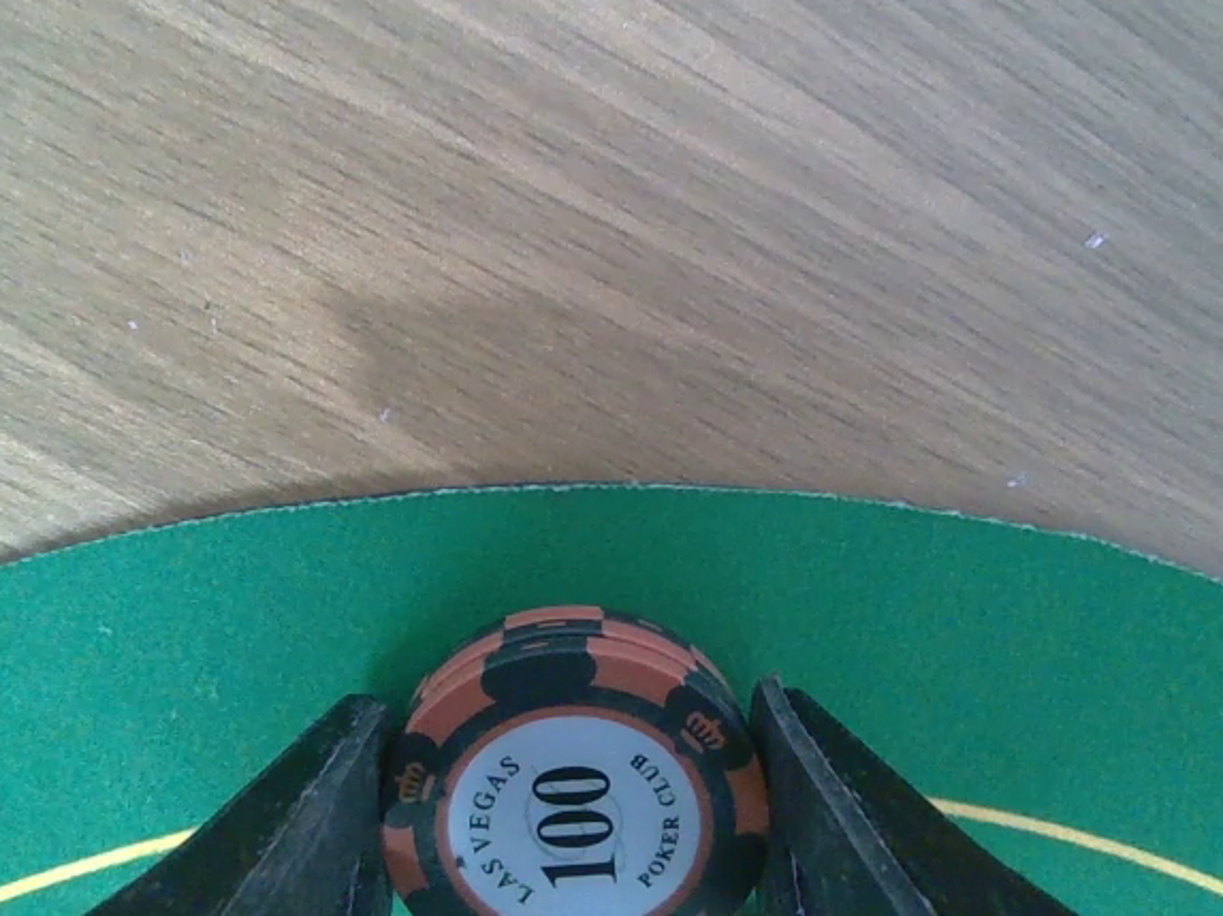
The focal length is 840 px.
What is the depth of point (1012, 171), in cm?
10.0
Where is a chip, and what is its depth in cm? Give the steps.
Position in the image: (577, 810)
Endpoints: (385, 782), (763, 782)
Size in the image = 763 − 385 = 378 px
Real size ≈ 3.8 cm
Distance from the camera = focal length × real size / size in the image = 840 × 3.8 / 378 = 8.4 cm
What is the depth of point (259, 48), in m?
0.09
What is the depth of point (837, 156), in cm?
9.8
